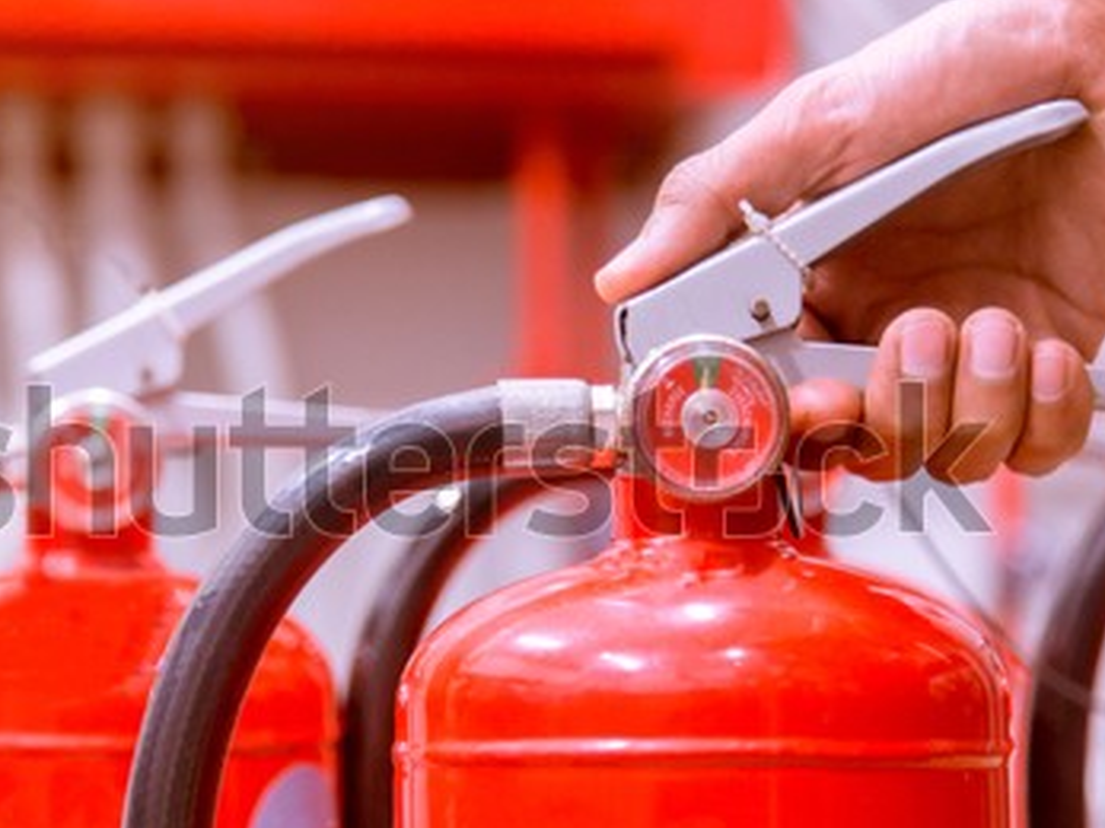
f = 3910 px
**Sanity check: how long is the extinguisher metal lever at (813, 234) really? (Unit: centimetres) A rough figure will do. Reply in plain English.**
The length of the extinguisher metal lever at (813, 234) is about 13 centimetres.

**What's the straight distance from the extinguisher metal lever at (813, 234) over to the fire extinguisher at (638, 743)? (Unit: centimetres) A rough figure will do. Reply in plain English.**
The direct distance between the extinguisher metal lever at (813, 234) and the fire extinguisher at (638, 743) works out to 15 centimetres.

